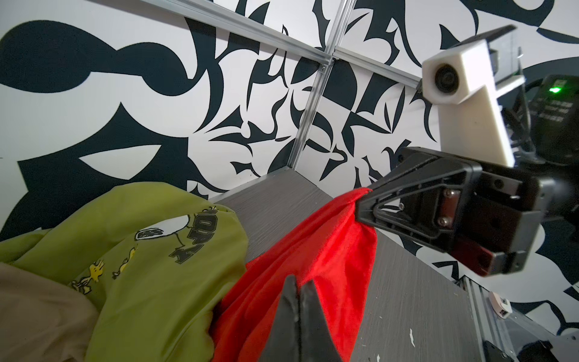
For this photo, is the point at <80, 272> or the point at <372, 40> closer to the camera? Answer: point at <80, 272>
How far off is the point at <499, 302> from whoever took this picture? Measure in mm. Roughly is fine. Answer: 585
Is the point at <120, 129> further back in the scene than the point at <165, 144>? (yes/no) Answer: no
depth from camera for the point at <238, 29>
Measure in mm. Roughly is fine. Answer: 384
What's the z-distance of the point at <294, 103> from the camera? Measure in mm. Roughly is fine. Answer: 734
